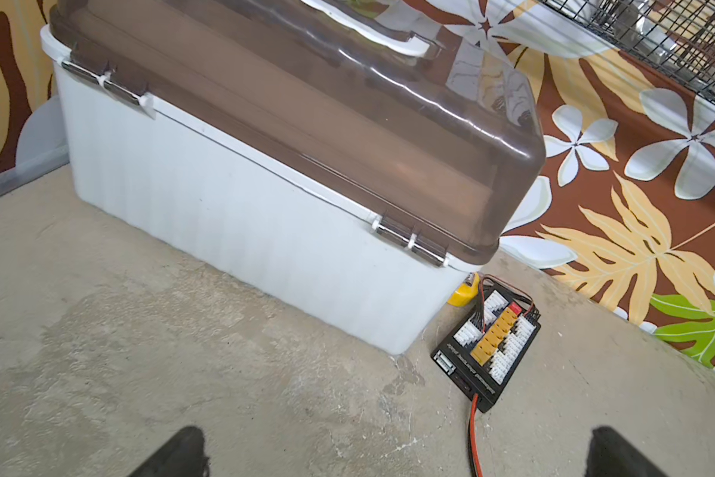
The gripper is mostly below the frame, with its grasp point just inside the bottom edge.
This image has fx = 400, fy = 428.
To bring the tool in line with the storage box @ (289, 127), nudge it left.
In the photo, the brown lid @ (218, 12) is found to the left of the gripper.
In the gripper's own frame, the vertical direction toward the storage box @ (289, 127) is up.
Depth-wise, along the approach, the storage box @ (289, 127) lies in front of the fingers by 19.2 cm.
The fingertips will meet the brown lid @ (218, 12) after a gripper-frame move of 9.9 cm to the left, 8.6 cm up and 19.6 cm forward.
